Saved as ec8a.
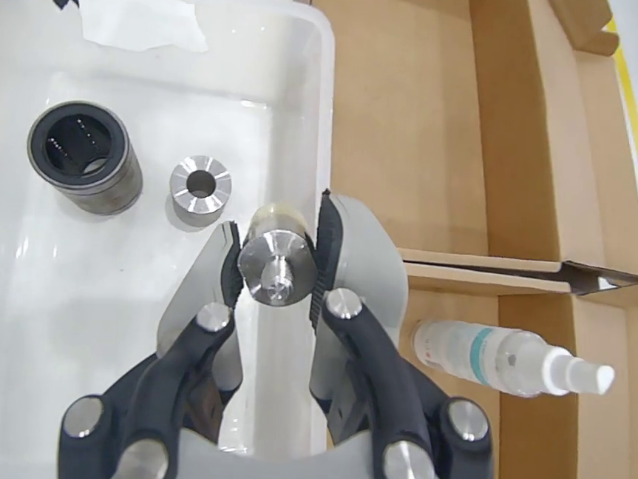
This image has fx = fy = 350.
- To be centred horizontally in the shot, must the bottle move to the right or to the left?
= left
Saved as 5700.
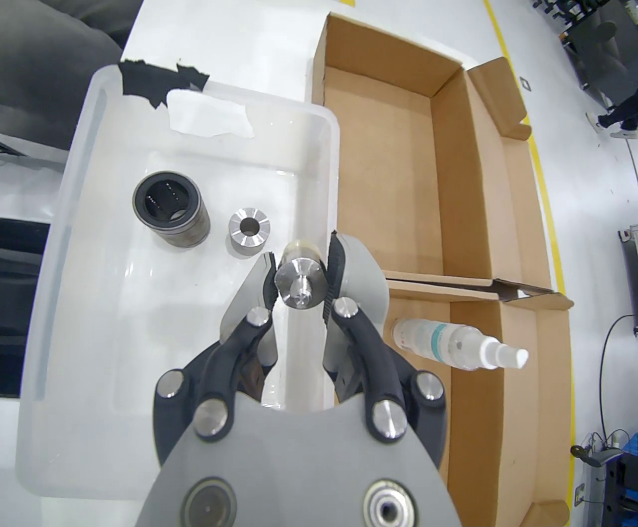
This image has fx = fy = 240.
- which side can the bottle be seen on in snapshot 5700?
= right
